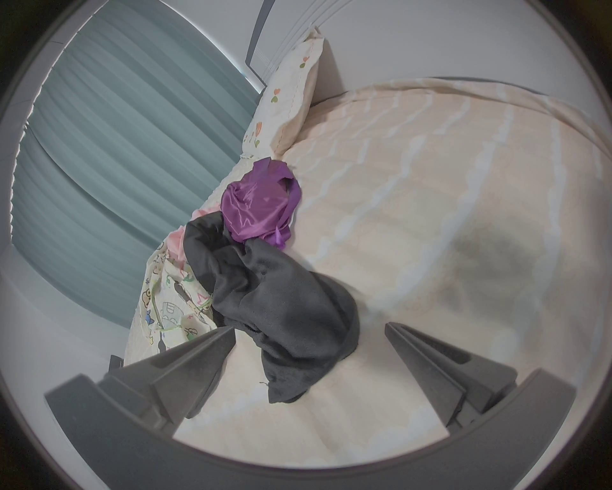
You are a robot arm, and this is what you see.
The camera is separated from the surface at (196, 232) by 218 millimetres.
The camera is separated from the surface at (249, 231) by 222 millimetres.
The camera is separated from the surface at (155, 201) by 1073 millimetres.
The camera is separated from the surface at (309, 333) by 110 millimetres.
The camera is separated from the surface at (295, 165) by 323 millimetres.
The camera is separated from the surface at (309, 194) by 233 millimetres.
